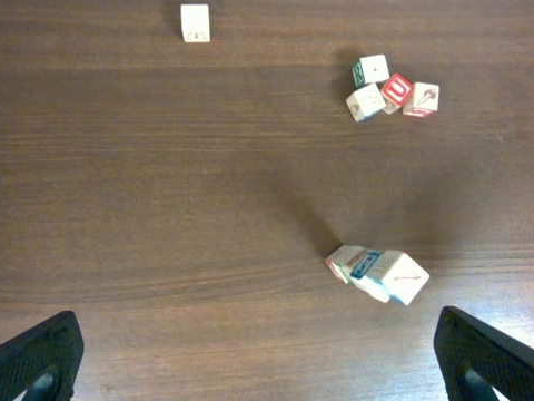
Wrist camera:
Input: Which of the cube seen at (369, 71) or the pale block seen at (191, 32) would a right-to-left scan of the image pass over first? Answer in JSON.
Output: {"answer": "the cube"}
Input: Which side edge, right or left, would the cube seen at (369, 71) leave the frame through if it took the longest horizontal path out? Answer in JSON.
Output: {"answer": "left"}
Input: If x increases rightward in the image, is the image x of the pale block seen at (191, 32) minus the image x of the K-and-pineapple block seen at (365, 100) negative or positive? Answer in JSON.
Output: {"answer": "negative"}
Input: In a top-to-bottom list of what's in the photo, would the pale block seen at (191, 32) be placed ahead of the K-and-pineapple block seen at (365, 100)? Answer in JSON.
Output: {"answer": "yes"}
